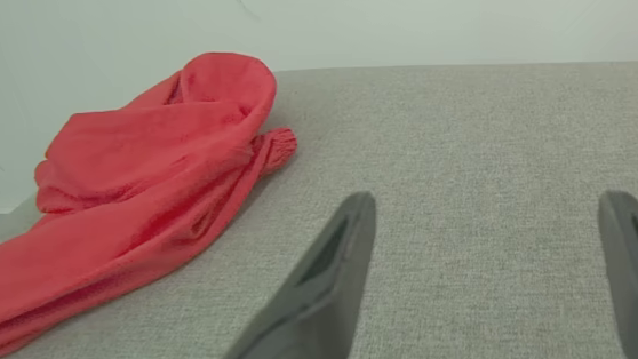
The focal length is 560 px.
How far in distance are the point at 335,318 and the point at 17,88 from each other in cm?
89.5

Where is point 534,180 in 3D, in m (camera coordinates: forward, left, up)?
(0.292, -0.117, 0.000)

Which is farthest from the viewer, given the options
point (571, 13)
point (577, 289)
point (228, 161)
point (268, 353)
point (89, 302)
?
point (571, 13)

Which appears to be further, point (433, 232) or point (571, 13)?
point (571, 13)

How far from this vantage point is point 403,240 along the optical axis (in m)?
0.278

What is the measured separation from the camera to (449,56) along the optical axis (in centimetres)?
65.3

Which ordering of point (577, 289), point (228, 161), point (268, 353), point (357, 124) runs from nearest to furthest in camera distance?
point (268, 353), point (577, 289), point (228, 161), point (357, 124)

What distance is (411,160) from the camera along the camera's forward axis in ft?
1.111

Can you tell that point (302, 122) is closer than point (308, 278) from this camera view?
No

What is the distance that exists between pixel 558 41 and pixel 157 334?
20.73 inches

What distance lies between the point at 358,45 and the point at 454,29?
118 mm

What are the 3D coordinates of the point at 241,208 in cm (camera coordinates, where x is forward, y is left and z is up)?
(34.2, 4.2, -1.6)

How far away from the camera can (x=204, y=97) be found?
42.2 centimetres

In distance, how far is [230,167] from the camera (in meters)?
0.329

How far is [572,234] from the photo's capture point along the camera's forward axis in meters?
0.249

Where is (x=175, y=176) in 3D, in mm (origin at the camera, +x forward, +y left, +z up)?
(315, 71, 2)

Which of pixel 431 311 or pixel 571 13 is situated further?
pixel 571 13

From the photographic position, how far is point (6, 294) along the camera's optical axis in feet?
0.950

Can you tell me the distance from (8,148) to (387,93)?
69.6cm

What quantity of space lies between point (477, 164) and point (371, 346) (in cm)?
13.5

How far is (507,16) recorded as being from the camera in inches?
23.93

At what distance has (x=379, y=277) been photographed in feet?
0.862

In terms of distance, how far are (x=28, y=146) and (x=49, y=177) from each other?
61.5cm
